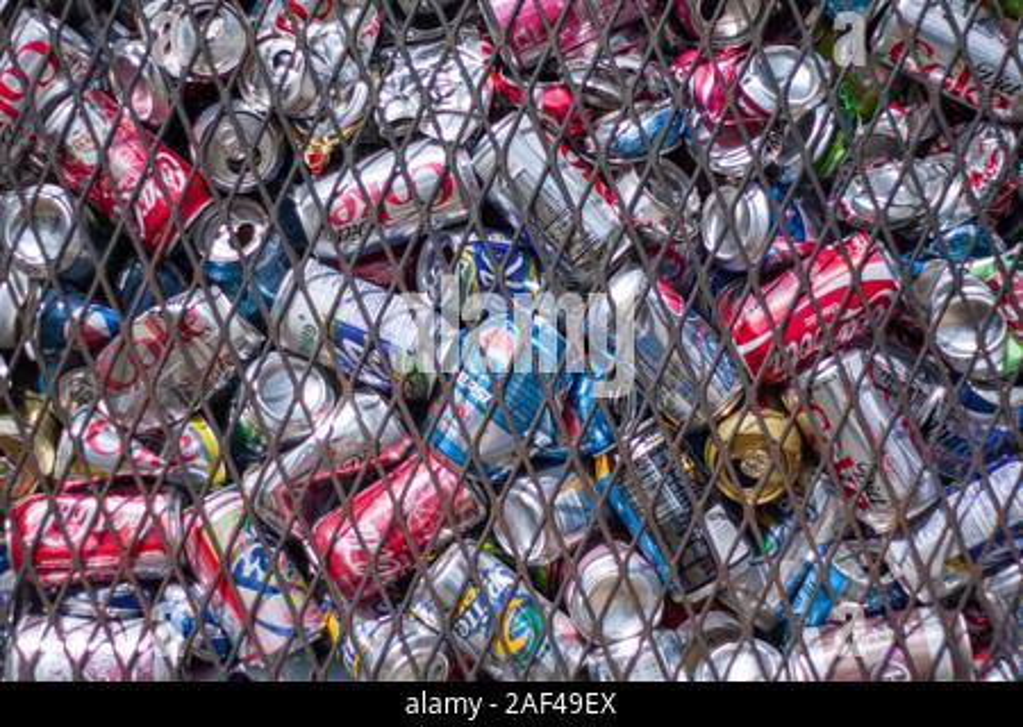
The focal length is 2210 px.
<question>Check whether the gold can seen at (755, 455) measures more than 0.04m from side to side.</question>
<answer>Yes.</answer>
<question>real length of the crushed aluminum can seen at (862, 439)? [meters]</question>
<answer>0.1m.</answer>
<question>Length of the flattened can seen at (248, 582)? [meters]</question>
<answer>0.1m.</answer>
